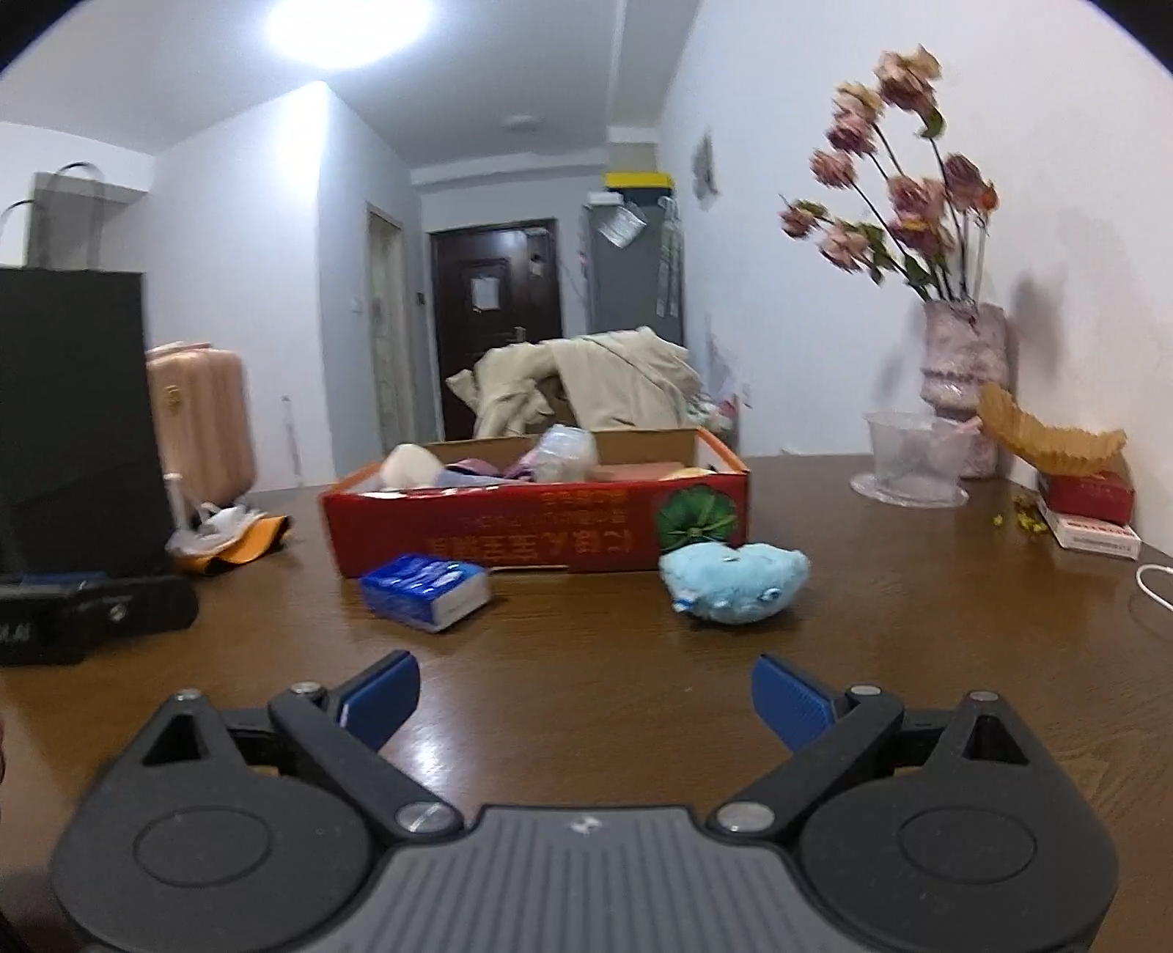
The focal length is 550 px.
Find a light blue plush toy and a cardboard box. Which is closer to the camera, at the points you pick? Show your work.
Light blue plush toy: pixel (731, 587), depth ≈ 29.7 cm
Cardboard box: pixel (580, 527), depth ≈ 38.5 cm
Compare the depths: 29.7 < 38.5
Answer: light blue plush toy
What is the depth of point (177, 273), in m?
2.260
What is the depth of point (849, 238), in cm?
59.3
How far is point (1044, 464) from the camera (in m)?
0.366
